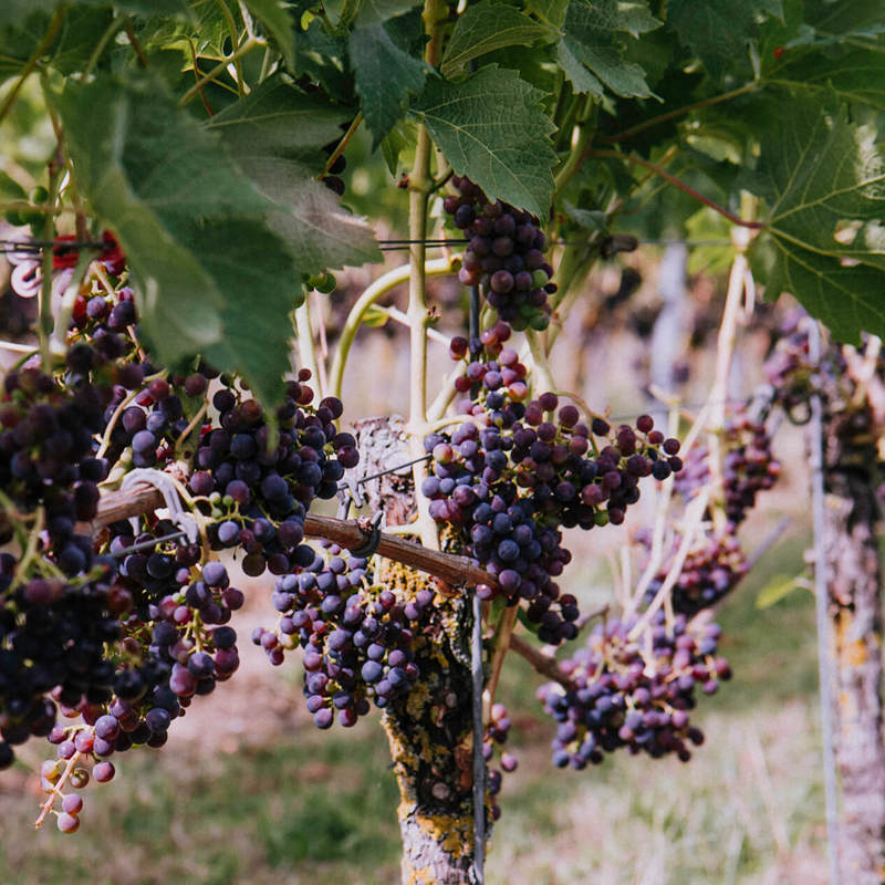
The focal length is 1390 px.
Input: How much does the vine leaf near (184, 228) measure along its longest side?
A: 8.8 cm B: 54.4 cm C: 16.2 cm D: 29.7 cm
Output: C: 16.2 cm
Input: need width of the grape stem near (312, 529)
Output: 1.2 cm
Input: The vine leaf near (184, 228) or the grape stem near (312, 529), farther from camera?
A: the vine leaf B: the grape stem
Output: B: the grape stem
